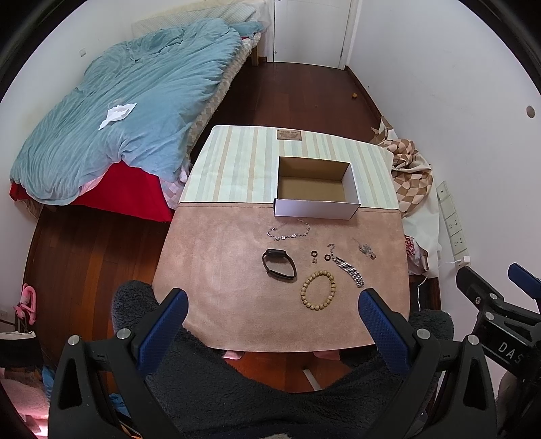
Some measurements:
> pixel [280, 214] further than 800 mm from cam
Answer in JSON.
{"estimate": false}
> pixel [157, 199] further than 1000 mm from cam
Answer in JSON.
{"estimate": false}
> pixel [215, 259] further than 200 mm from cam
Answer in JSON.
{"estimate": true}
> pixel [112, 184] further than 360 mm from cam
Answer in JSON.
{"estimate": true}
> pixel [361, 121] further than 1900 mm from cam
Answer in JSON.
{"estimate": false}
> pixel [148, 93] further than 200 mm from cam
Answer in JSON.
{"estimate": true}
> Tell me the distance between the camera and pixel [253, 320]. I need it in mm. No need to be exact. Answer in JSON.
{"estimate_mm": 366}
> What is the true 3D distance from pixel [361, 121] to pixel [112, 184]? I need it in mm. No need to be exact. Answer in JSON.
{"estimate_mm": 1654}
